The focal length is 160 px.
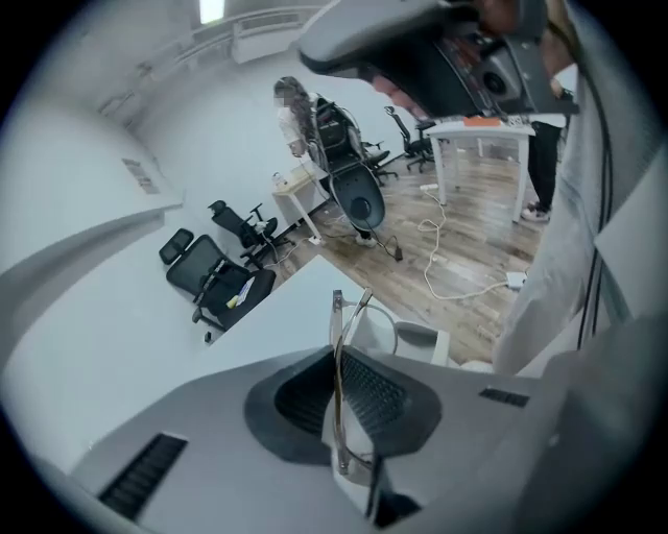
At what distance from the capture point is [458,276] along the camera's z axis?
0.883 metres

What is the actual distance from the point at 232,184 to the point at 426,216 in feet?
8.844

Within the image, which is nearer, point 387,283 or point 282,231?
point 387,283

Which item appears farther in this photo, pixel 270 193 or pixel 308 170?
pixel 270 193

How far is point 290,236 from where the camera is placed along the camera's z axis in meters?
2.711

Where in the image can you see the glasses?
[335, 312]

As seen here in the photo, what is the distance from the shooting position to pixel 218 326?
0.922 m

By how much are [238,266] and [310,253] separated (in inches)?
36.46

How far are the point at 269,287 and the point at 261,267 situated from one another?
1.008 feet

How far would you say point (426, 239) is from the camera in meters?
1.235

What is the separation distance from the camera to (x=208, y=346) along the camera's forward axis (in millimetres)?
927

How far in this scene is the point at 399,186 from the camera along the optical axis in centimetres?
215.1

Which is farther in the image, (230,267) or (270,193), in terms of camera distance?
(270,193)

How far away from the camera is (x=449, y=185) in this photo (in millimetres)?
1585

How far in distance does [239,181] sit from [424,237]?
2.632 meters

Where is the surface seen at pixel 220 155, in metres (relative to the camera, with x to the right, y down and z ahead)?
(-1.699, -1.668, 1.744)

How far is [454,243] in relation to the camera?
105.5cm

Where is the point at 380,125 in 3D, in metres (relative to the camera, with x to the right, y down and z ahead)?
(0.994, -3.099, 2.667)
